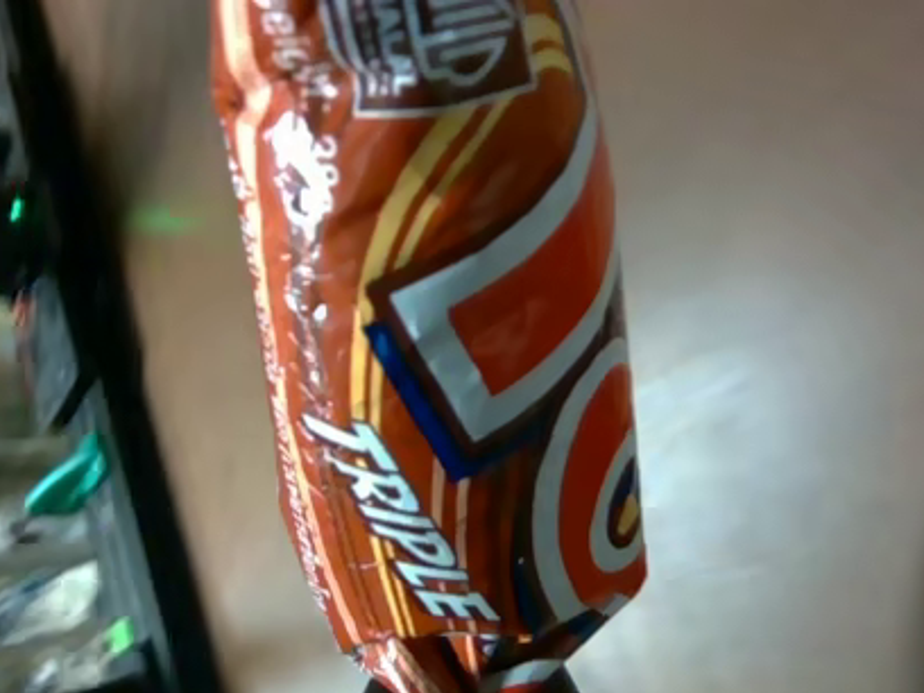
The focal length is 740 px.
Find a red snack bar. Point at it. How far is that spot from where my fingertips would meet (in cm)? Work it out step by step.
Where the fingertips would meet: at (451, 674), depth ≈ 9.5 cm
Red snack bar: at (406, 105), depth ≈ 6.0 cm
Ahead = object depth - fingertip depth = 6.0 - 9.5 = -3.5 cm
Right of the fingertips ≈ -0.4 cm
Down from the fingertips ≈ -5.9 cm
Distance = √(ahead² + right² + down²) = √((-3.5)² + (-0.4)² + (-5.9)²) = 6.9 cm
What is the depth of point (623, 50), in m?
0.163
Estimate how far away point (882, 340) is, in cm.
13.0
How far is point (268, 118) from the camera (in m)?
0.063
